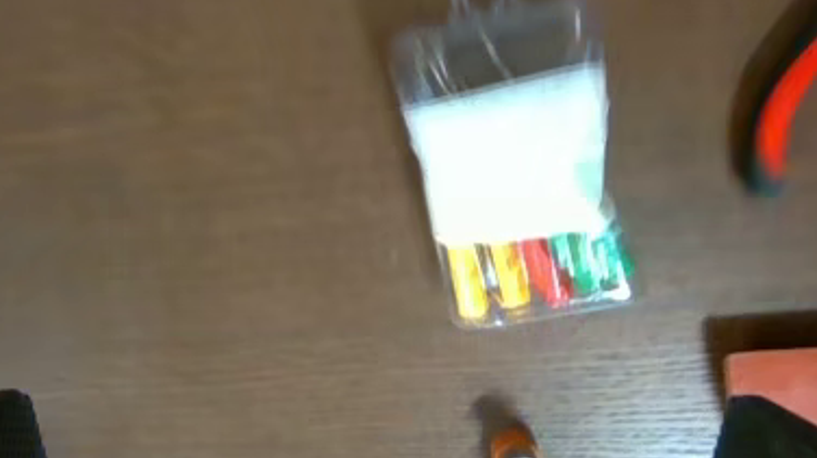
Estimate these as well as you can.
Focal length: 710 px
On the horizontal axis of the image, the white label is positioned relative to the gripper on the right.
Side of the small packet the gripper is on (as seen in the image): left
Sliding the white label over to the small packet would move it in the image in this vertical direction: up.
